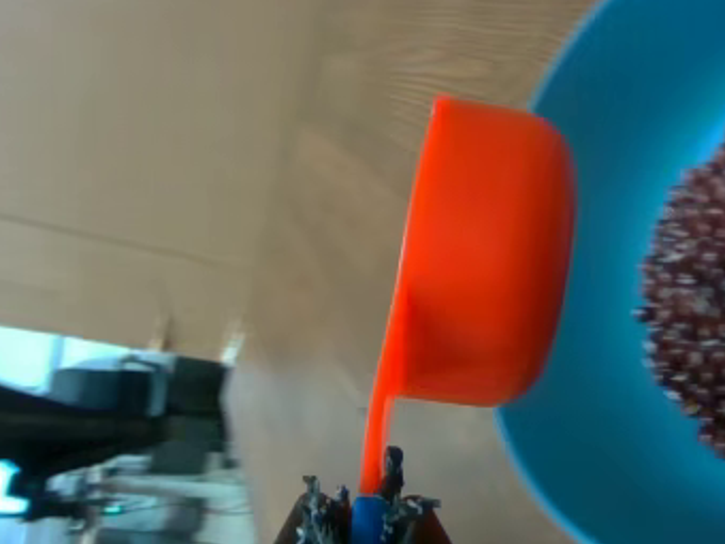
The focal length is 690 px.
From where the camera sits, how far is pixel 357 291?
639 mm

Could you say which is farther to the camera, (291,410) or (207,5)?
(207,5)

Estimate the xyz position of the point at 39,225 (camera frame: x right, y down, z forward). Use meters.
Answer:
(-0.412, -0.060, 0.895)

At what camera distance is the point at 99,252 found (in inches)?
36.93

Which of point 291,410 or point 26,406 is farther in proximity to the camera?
point 291,410

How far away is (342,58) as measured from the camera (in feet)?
2.735

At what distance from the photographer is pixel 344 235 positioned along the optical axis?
0.701 meters

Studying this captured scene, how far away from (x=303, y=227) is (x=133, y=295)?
0.999ft

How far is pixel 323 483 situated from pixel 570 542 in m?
0.332

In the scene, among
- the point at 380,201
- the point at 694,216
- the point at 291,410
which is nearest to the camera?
the point at 694,216

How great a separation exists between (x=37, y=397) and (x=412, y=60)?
46.6 cm

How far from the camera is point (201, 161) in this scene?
943mm

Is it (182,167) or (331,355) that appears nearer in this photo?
(331,355)

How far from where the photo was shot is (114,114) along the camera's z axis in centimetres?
87.6

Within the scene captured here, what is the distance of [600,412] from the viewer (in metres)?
0.230

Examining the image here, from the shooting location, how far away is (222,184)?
0.965 m

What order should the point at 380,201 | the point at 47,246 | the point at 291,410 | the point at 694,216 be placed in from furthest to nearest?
the point at 47,246, the point at 291,410, the point at 380,201, the point at 694,216

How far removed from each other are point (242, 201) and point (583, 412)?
80.7 cm

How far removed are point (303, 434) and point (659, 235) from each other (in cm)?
50.6

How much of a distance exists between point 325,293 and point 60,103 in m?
0.419

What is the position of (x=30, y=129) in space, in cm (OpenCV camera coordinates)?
(-40.0, -17.3, 84.8)

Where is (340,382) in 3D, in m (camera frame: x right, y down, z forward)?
(-0.020, 0.101, 0.630)

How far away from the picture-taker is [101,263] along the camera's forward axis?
0.945m
